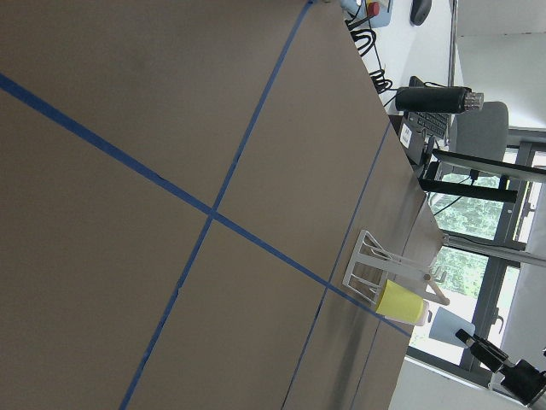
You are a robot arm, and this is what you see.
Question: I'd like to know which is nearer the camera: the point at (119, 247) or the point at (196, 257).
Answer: The point at (119, 247)

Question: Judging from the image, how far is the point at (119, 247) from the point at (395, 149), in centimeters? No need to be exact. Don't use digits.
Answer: Seventy-four centimetres

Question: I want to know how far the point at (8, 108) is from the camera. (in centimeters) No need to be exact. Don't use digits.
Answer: Thirty-one centimetres

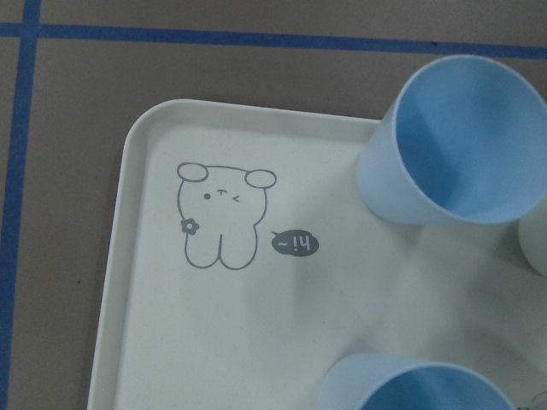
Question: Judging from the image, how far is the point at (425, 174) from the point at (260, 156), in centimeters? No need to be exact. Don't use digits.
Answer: Ten centimetres

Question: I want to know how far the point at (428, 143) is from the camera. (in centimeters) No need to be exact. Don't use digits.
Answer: Twenty-four centimetres

